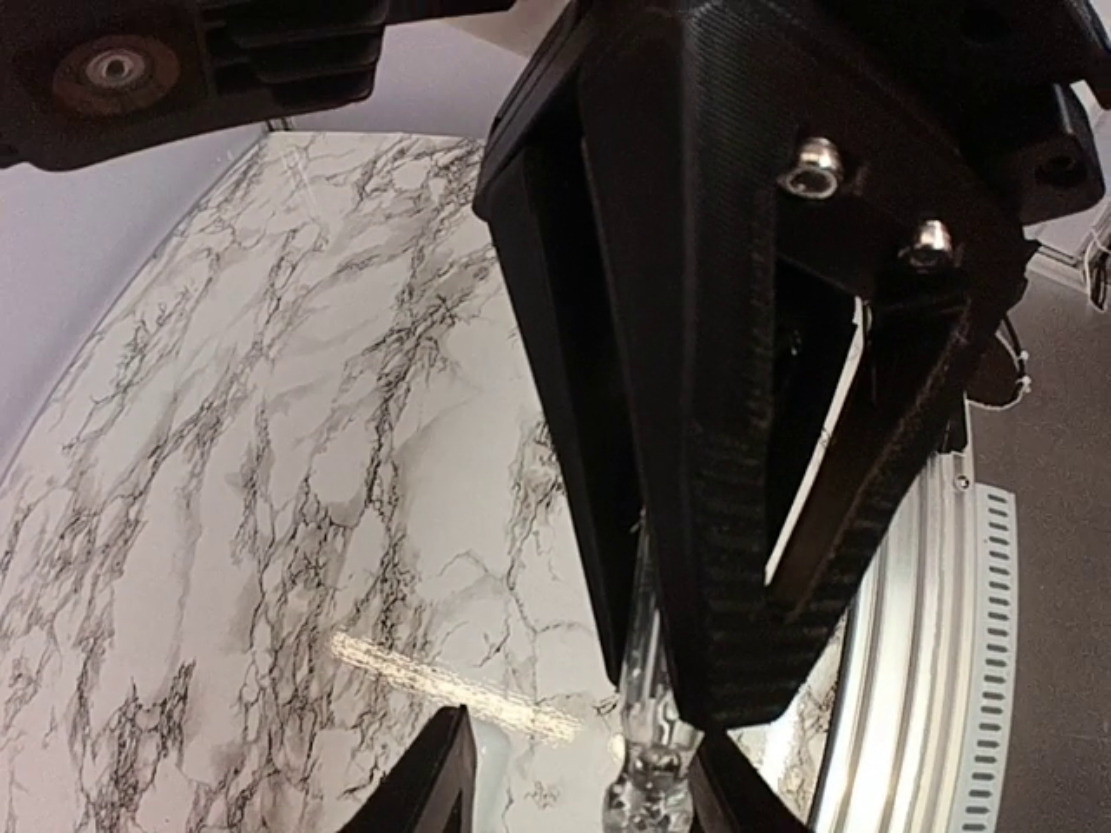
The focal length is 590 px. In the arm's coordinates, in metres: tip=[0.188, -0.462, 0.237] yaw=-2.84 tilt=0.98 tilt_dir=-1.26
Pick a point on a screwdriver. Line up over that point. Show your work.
Screwdriver: pixel (650, 764)
Going straight down, the gripper lands at: (582, 752)
Gap right in the picture ≈ 0.012 m
Gap up in the picture ≈ -0.006 m
Picture right, in the arm's axes = (cos(yaw), sin(yaw)) = (cos(-2.84), sin(-2.84)) = (-0.955, -0.297)
Picture up, in the arm's axes = (-sin(yaw), cos(yaw)) = (0.297, -0.955)
Move = gap right · picture right + gap up · picture up = 0.012 · (-0.955, -0.297) + (-0.006) · (0.297, -0.955) = (-0.013, 0.002) m
New position = tip + move = (0.188, -0.462) + (-0.013, 0.002) = (0.175, -0.460) m
Distance to move = √((-0.013)² + 0.002²) = 0.013 m
Lined up before the move (within 0.02 m)? 0.013 < 0.02, so yes
